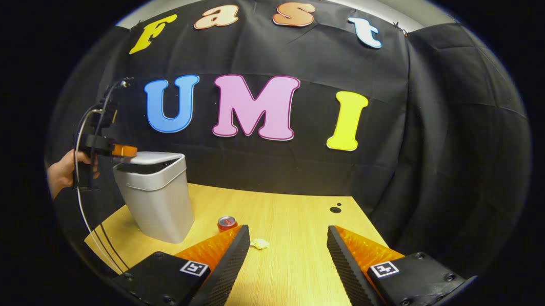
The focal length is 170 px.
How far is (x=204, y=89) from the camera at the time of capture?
646 millimetres

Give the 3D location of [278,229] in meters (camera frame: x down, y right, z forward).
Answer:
(0.328, 0.018, 0.559)

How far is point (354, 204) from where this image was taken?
0.77m

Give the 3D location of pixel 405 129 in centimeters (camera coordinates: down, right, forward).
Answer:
(-15.1, 67.5, 62.9)

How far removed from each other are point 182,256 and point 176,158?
1.600 feet

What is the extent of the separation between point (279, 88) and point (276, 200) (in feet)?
1.93

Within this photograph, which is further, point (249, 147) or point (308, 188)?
point (308, 188)

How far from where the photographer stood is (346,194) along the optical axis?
2.702 feet

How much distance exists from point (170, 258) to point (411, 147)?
915 mm

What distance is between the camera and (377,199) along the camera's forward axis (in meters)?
0.82

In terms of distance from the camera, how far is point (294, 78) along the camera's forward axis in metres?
0.63

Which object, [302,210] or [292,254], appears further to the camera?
[302,210]

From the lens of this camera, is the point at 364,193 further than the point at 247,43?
Yes

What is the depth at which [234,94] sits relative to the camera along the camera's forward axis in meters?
0.66

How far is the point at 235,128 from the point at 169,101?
384mm

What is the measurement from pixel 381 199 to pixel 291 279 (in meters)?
0.76

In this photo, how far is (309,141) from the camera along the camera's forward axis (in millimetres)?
723

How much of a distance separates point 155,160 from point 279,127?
50.8 centimetres

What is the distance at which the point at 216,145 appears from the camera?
74.6cm

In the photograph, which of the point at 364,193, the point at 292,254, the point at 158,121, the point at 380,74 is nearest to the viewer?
the point at 292,254

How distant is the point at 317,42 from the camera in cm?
55.7

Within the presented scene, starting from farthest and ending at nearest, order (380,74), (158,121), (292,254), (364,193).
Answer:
1. (364,193)
2. (158,121)
3. (380,74)
4. (292,254)

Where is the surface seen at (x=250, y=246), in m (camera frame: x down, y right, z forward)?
(0.347, -0.078, 0.453)
